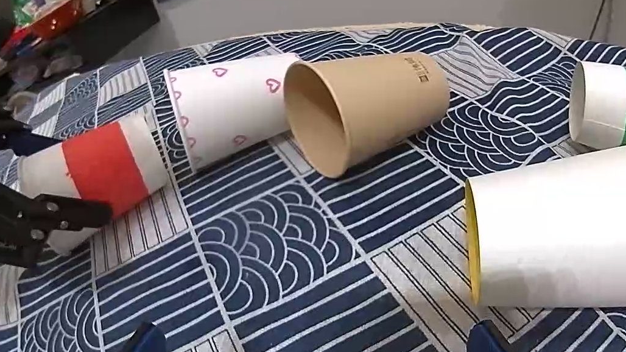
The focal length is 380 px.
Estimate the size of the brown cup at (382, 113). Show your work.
Physical size ≈ 10.2 cm
Edges: (288, 122), (447, 108)
Size in the image = √((447 − 288)² + (122 − 108)²) = 160 px
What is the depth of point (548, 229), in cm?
11.3
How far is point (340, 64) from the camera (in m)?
0.19
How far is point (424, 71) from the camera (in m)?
0.20
